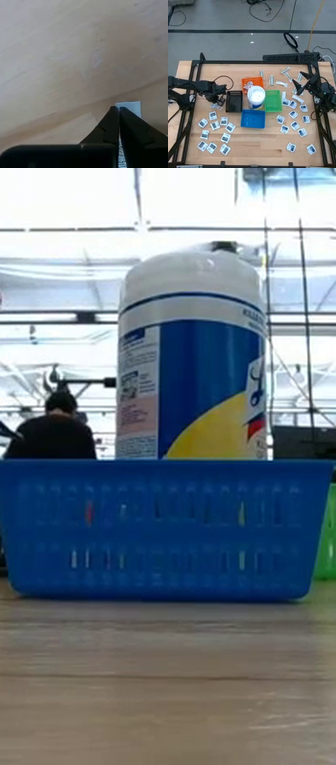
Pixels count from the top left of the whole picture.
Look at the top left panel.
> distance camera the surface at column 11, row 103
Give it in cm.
10.8
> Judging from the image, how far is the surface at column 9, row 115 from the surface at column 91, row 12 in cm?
8.7
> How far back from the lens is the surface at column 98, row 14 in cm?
8.4
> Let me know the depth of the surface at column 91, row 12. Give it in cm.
8.4
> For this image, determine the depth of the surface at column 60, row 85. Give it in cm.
9.9
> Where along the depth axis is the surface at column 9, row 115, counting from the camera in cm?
11.1
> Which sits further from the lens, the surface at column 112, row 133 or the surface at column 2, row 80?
surface at column 2, row 80
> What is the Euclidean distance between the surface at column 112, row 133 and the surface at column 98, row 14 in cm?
6.4
